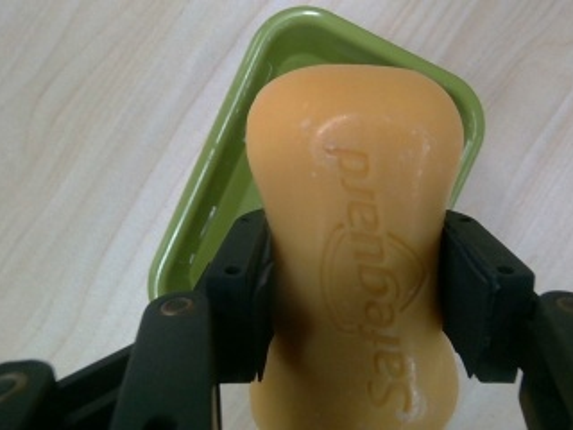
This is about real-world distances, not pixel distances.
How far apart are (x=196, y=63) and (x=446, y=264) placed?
137 millimetres

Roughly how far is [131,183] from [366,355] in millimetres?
131

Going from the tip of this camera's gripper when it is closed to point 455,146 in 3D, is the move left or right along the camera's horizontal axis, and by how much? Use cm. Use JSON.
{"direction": "right", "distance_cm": 1.8}

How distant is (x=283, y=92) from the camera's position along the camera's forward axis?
82mm

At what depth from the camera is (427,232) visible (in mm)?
83

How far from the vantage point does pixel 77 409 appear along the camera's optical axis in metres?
0.064

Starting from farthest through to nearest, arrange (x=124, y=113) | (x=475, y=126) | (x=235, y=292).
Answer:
1. (x=124, y=113)
2. (x=475, y=126)
3. (x=235, y=292)

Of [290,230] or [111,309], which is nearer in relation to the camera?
[290,230]

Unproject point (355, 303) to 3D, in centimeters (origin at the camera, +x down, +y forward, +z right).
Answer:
(1.9, 8.1, 1.5)

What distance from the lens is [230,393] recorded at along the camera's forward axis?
17.8cm

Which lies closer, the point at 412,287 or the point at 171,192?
the point at 412,287

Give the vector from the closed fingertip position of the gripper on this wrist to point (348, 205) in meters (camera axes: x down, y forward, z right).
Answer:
(-0.010, -0.034, -0.005)

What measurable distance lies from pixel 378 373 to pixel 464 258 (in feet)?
0.099

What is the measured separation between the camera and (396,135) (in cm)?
7.6

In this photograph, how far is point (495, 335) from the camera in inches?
2.76

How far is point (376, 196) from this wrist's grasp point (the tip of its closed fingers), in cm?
3.6

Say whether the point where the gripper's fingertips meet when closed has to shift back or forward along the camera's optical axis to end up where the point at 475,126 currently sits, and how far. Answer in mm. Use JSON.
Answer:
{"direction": "forward", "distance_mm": 26}

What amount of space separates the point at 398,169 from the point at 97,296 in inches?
5.87

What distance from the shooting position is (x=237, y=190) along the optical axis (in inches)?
6.36

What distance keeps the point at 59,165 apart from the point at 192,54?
0.074 meters

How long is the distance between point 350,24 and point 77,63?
0.378 feet

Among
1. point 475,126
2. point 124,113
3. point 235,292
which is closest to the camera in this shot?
point 235,292

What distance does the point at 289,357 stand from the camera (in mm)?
89

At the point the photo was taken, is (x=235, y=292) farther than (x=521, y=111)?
No

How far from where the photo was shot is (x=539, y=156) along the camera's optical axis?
176 mm

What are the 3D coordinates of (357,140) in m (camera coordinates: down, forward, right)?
(-0.015, 0.076, 0.014)

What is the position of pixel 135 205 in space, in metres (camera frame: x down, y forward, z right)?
(-0.004, 0.173, -0.065)
